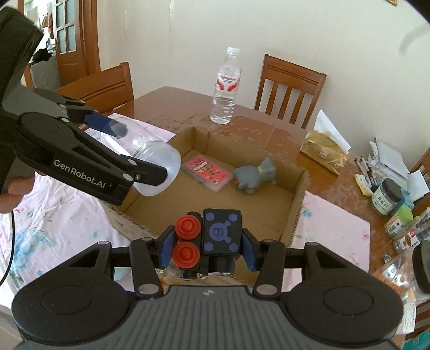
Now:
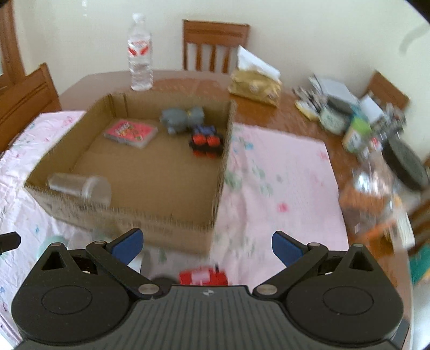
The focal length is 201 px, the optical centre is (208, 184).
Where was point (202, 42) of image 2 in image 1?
[279, 82]
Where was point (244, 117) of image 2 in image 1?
[308, 182]
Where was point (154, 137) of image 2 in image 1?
[228, 183]
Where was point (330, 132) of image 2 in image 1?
[377, 211]
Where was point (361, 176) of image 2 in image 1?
[390, 267]
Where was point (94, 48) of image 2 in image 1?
[173, 57]
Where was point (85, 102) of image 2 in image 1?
[162, 117]
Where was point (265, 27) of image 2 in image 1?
[339, 80]
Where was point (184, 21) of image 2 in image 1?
[266, 55]
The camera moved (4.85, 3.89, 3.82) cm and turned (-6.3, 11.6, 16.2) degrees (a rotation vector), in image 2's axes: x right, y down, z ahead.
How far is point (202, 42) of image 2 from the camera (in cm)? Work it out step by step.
In image 1: (279, 82)
Lens distortion: too large to triangulate
Depth ≈ 94.6 cm
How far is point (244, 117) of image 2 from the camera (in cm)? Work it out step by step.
In image 1: (308, 182)
Lens distortion: too large to triangulate
Depth ≈ 41.5 cm
